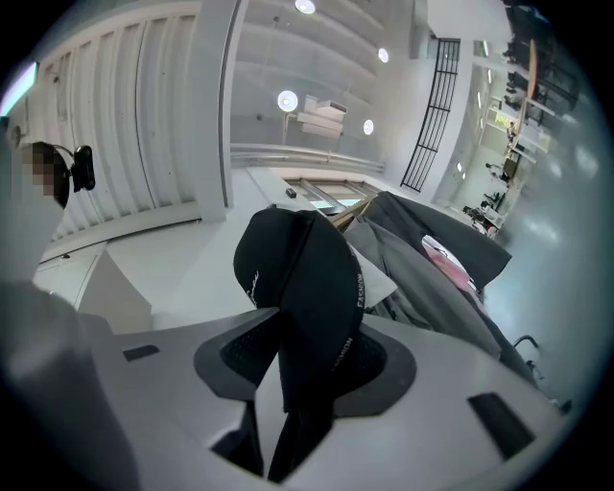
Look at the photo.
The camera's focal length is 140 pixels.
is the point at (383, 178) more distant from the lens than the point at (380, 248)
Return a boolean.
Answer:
true
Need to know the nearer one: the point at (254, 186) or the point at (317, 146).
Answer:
the point at (254, 186)
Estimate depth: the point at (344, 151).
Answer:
4.56 m
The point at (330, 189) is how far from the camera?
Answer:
3.98 m
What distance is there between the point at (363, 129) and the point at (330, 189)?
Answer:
2.78 m
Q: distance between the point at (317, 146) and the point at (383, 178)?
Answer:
2.81 m
